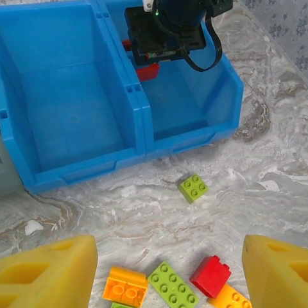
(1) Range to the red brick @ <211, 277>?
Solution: 30.8 cm
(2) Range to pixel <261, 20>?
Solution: 66.8 cm
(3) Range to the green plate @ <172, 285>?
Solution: 30.9 cm
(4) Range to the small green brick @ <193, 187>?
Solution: 36.9 cm
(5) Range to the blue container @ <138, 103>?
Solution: 30.4 cm
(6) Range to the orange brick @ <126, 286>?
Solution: 29.5 cm
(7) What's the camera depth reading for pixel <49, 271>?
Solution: 6.6 cm
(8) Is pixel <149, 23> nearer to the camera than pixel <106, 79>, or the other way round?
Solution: pixel <149, 23>
